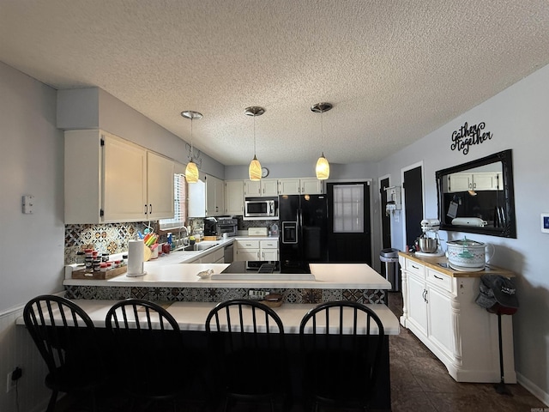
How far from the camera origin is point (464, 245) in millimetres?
2168

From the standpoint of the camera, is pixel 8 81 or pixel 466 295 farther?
pixel 466 295

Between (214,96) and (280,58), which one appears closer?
(280,58)

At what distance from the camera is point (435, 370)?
2.28 m

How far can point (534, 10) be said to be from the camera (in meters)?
1.32

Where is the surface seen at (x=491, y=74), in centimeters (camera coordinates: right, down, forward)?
(162, -98, 193)

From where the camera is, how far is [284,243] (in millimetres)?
4980

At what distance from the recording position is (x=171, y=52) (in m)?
1.64

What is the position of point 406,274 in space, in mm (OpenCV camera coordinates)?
(1539, 797, 3033)

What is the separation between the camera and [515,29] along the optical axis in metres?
1.46

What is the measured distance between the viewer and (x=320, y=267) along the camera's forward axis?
2.37m

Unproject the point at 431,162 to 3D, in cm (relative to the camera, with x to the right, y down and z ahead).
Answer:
(200, -55, 330)

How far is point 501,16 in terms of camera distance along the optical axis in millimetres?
1355

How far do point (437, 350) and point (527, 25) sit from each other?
2.52 metres

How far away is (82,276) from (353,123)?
118 inches

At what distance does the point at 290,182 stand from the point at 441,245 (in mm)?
2915

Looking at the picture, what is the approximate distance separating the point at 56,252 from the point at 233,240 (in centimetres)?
311

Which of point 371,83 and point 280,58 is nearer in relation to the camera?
point 280,58

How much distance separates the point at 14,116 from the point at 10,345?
5.05 ft

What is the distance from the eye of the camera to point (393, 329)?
1524 millimetres

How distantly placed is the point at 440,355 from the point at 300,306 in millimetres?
1525
